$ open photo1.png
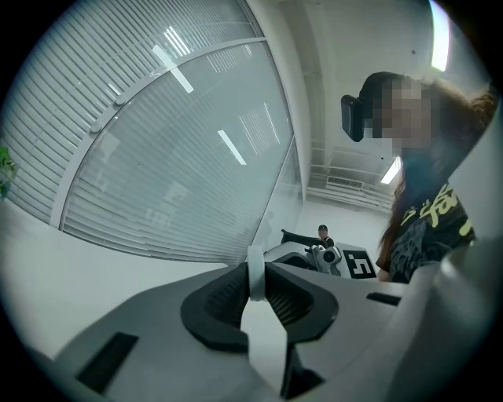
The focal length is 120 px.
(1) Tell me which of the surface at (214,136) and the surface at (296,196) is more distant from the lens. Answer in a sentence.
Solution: The surface at (296,196) lies farther out.
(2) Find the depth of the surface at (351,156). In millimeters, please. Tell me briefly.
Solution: Around 2215 mm.
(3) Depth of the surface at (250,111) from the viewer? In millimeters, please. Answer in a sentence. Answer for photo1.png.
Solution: The surface at (250,111) sits about 649 mm away.
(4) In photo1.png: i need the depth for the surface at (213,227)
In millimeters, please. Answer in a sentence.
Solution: Its depth is about 617 mm.
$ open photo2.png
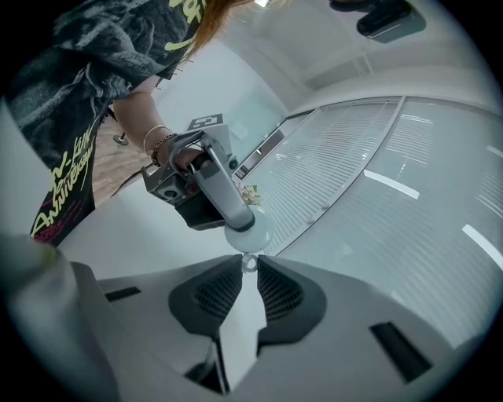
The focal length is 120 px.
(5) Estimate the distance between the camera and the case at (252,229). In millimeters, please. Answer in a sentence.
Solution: The depth is 121 mm.
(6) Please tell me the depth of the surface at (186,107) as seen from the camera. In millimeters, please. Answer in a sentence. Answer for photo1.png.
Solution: It's about 347 mm away.
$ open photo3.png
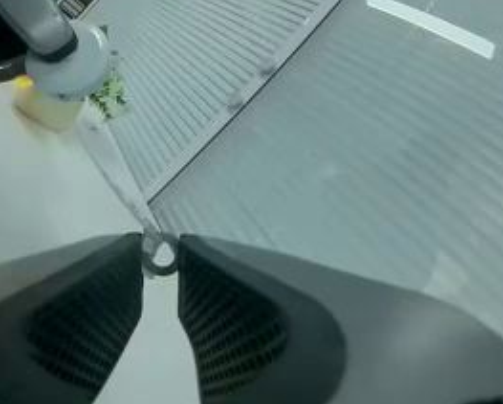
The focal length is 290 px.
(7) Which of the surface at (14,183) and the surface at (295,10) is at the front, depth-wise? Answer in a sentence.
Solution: The surface at (14,183) is nearer.
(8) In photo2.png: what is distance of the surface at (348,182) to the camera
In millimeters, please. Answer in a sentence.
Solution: It's roughly 476 mm from the lens.
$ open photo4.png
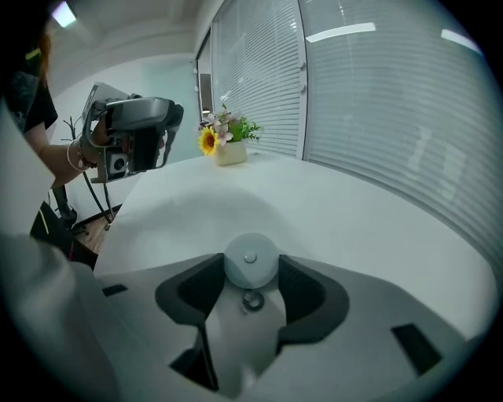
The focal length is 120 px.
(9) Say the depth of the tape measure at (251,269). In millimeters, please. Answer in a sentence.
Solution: The depth is 91 mm.
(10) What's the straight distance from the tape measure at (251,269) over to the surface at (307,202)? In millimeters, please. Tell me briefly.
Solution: Straight line: 148 mm.
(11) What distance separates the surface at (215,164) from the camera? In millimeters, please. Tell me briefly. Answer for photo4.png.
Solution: Looks like 404 mm.
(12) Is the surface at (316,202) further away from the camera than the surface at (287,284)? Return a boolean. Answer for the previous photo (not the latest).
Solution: true
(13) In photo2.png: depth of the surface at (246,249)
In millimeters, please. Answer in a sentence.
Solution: The surface at (246,249) sits about 115 mm away.
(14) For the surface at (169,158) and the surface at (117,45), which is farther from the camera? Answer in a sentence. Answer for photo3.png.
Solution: I think the surface at (117,45).
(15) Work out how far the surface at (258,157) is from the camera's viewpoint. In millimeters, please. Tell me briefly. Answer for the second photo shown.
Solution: Approximately 2262 mm.
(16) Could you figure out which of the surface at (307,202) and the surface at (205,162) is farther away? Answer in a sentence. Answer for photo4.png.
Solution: I'd go with the surface at (205,162).
